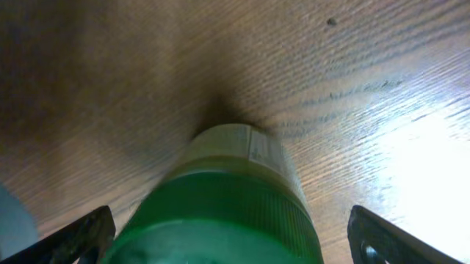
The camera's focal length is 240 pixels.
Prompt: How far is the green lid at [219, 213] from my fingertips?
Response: 42 mm

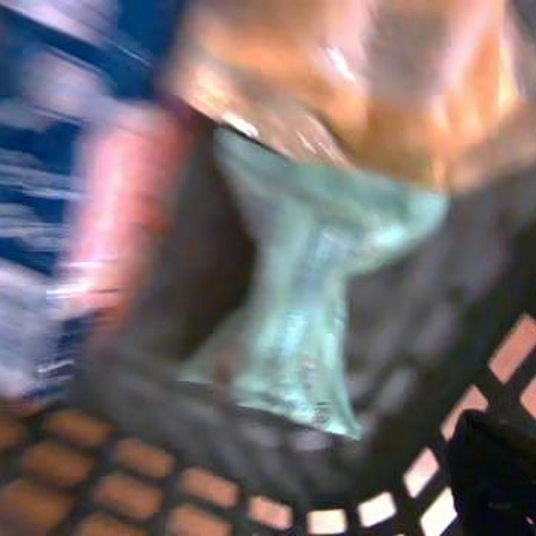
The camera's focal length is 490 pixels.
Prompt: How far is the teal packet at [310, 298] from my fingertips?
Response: 95 mm

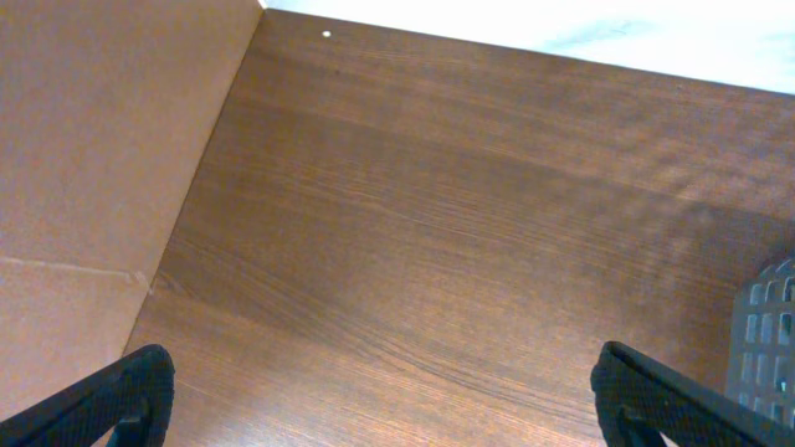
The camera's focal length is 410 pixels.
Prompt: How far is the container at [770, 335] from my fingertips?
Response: 407 mm

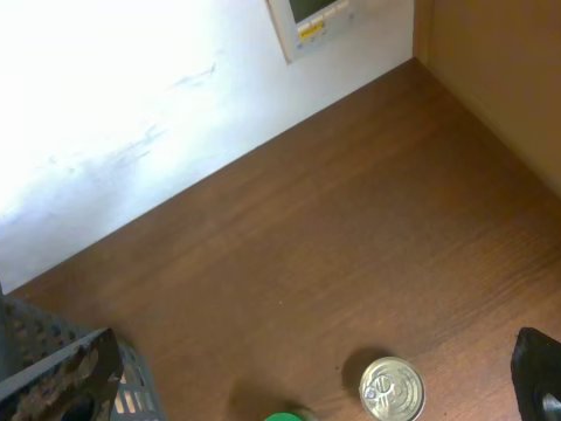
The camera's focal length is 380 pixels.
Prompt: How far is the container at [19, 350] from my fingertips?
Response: 324 mm

